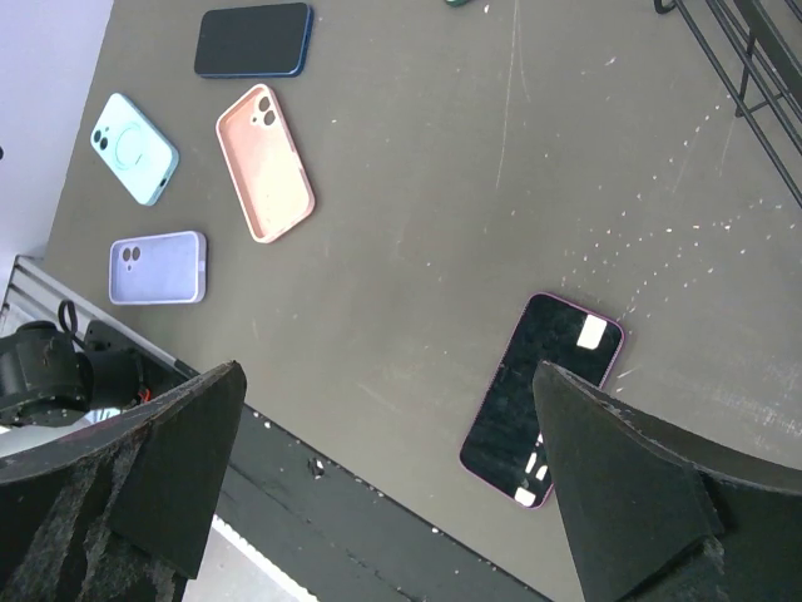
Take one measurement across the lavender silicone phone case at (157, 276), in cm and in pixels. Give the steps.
True size: about 7.7 cm
Endpoints: (157, 235), (157, 302)
Size in the image = 302 - 235 = 67 px
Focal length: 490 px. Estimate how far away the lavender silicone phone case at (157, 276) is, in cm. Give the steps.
Depth = focal length * true size / size in the image = 490 * 7.7 / 67 = 56.3 cm
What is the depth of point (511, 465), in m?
0.36
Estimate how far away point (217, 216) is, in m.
0.52
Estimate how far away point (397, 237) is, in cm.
41.8
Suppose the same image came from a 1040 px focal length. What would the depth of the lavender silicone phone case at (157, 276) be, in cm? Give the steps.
Depth = focal length * true size / size in the image = 1040 * 7.7 / 67 = 119.5 cm
